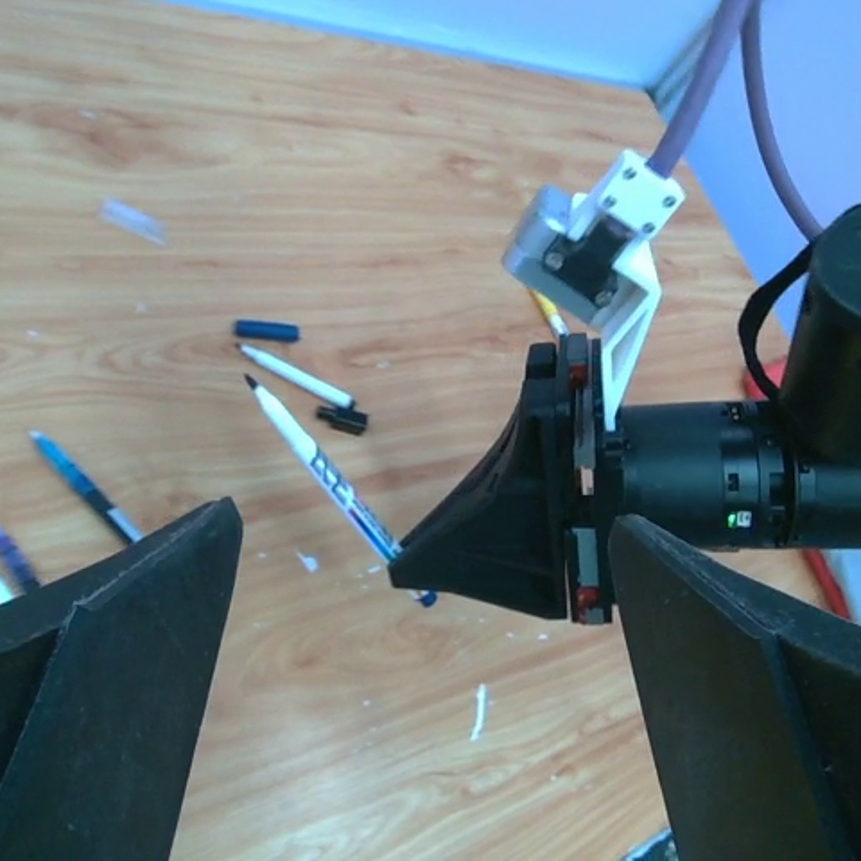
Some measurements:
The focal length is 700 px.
how far till the fingertips are even with the black cap at (341, 418)
a: 0.539 metres
b: 0.844 metres
c: 0.220 metres
d: 0.344 metres
Answer:
c
Is the dark blue cap at (266, 332) positioned less than 0.2 metres from the arm's fingertips?
a: Yes
b: No
Answer:
b
how far left-right is the black cap at (341, 418) relative to the hand
a: left by 0.059 metres
b: right by 0.059 metres
Answer:
a
